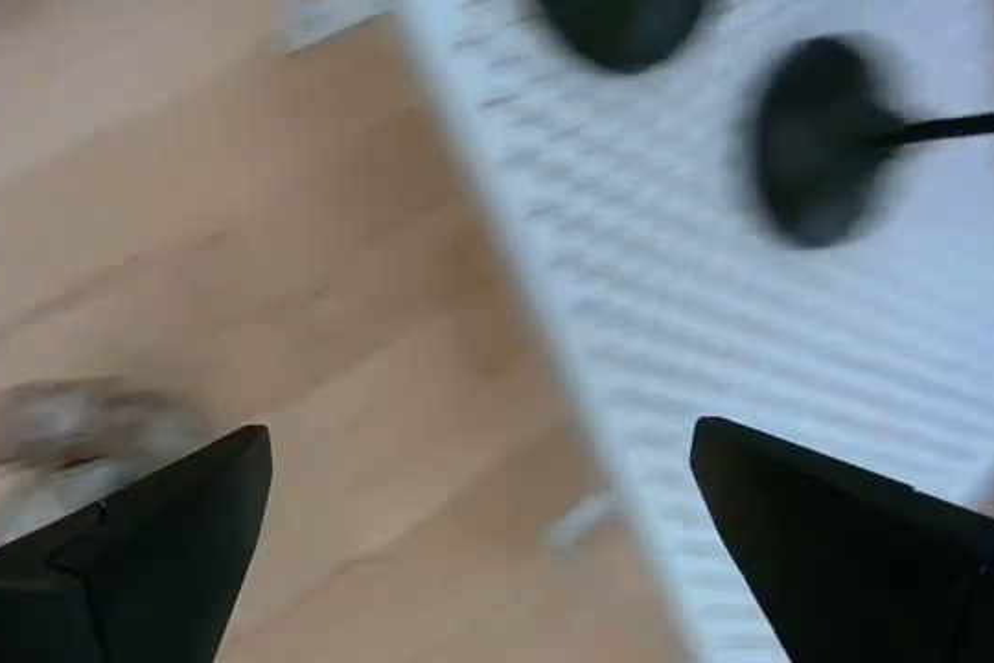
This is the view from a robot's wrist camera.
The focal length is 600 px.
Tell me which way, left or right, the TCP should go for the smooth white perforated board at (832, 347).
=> right
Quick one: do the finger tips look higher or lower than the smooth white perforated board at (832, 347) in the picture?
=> lower
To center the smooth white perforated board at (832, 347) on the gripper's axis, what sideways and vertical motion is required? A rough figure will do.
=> right by 14 centimetres; down by 2 centimetres
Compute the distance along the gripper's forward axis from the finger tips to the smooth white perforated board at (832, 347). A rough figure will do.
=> 11 centimetres
